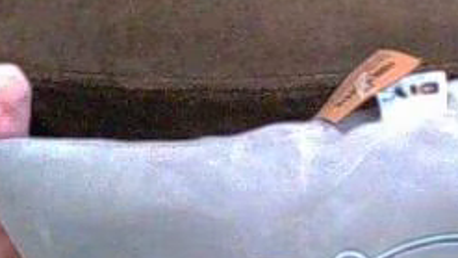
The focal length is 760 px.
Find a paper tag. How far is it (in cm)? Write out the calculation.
Pixel: (384, 67)
Edges: (317, 114), (405, 54)
Apparent size = sqrt((405 - 317)^2 + (114 - 54)^2) = 107 px
Actual size ≈ 4.5 cm
Distance = focal length * actual size / apparent size = 760 * 4.5 / 107 = 32.0 cm
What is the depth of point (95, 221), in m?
0.298
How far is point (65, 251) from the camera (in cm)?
31.0
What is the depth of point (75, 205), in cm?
29.9
